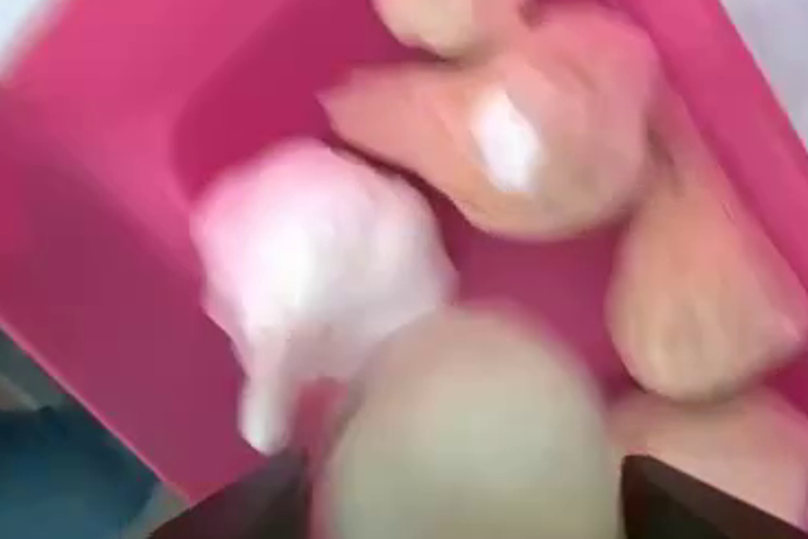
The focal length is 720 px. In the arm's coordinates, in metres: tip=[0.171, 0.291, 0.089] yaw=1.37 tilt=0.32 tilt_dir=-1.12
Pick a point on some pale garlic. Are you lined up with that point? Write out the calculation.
Pale garlic: at (481, 493)
Where the gripper would land: (475, 476)
Offset right in the image: about 0.002 m
Offset up in the image: about 0.005 m, ignoring height (the point only appears below the landing spot because of the viewpoint)
Image right, in the arm's axes = (cos(yaw), sin(yaw)) = (cos(1.37), sin(1.37)) = (0.199, 0.980)
Image up, in the arm's axes = (-sin(yaw), cos(yaw)) = (-0.980, 0.199)
Move = offset right * image right + offset up * image up = 0.002 * (0.199, 0.980) + 0.005 * (-0.980, 0.199) = (-0.005, 0.003) m
Goal = tip + move = (0.171, 0.291) + (-0.005, 0.003) = (0.166, 0.294) m
Length of the move = sqrt((-0.005)^2 + 0.003^2) = 0.006 m
Lined up (within 0.02 m)? 0.006 < 0.02, so yes
